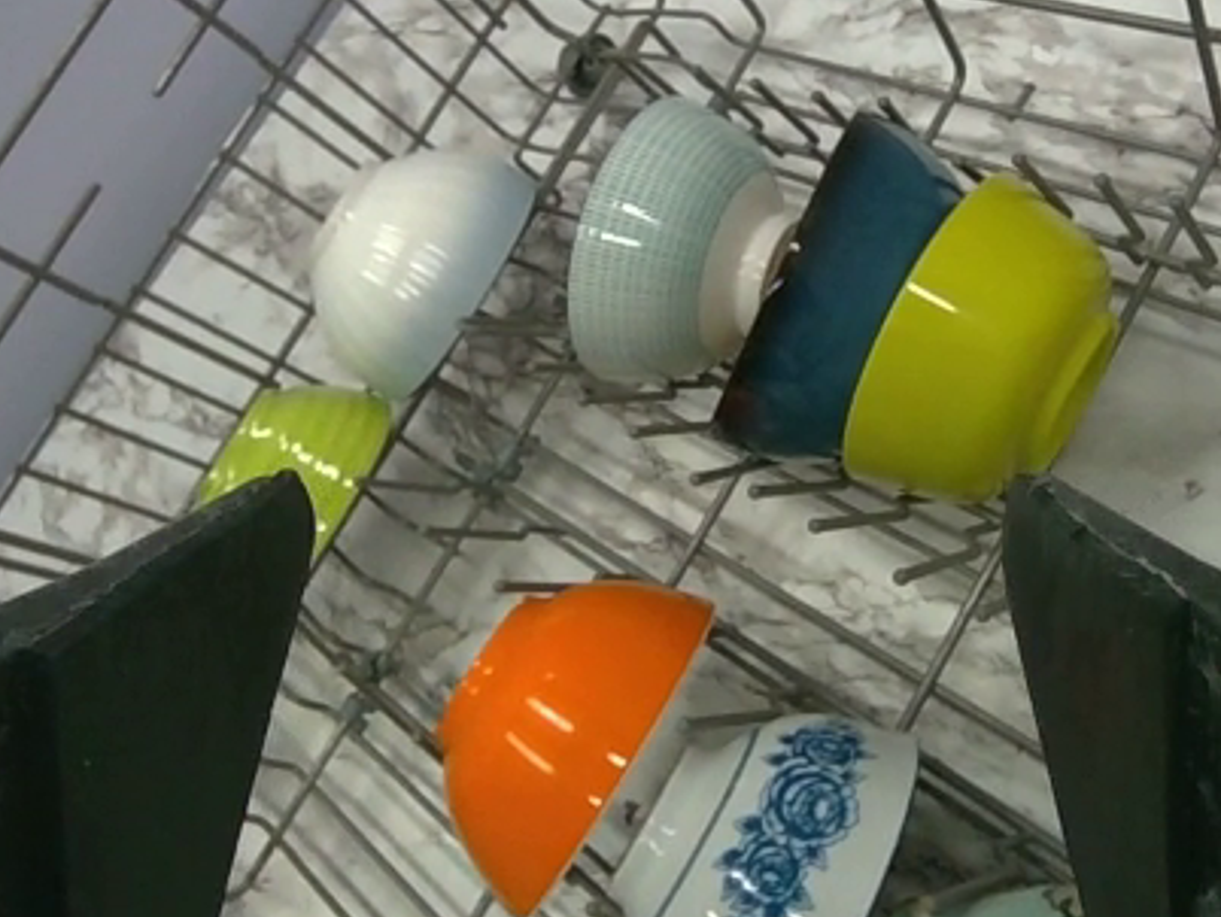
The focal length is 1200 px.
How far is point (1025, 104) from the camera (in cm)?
52.0
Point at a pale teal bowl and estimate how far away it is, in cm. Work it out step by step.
Pixel: (681, 223)
Endpoints: (620, 382), (726, 123)
Span in pixels = sqrt((726 - 620)**2 + (382 - 123)**2) = 280 px
Actual span ~ 10.3 cm
Depth = focal length * actual span / span in pixels = 1200 * 10.3 / 280 = 44.1 cm
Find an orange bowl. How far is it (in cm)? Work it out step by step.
Pixel: (560, 699)
Endpoints: (467, 850), (637, 580)
Span in pixels = sqrt((637 - 467)**2 + (850 - 580)**2) = 319 px
Actual span ~ 9.8 cm
Depth = focal length * actual span / span in pixels = 1200 * 9.8 / 319 = 36.9 cm
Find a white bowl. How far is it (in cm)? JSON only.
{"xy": [751, 876], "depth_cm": 30.0}
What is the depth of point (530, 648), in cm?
37.2
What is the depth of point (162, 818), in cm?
11.0
